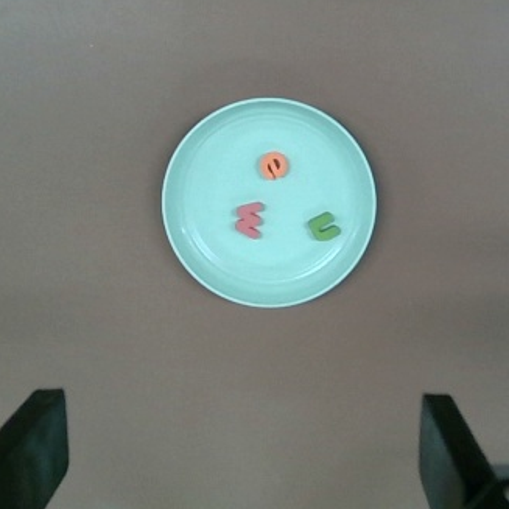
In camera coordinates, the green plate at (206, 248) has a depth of 23.0in.
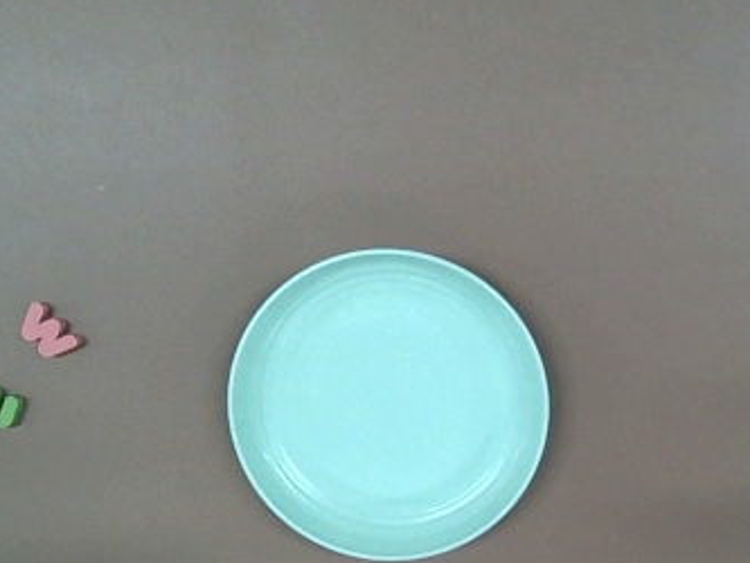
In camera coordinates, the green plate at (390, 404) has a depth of 22.0in.
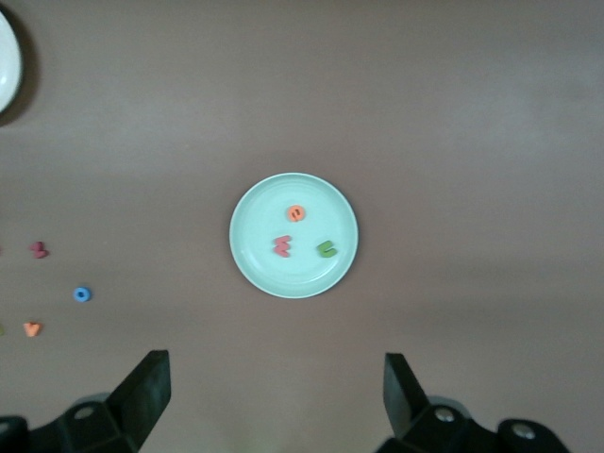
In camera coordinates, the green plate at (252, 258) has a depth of 23.3in.
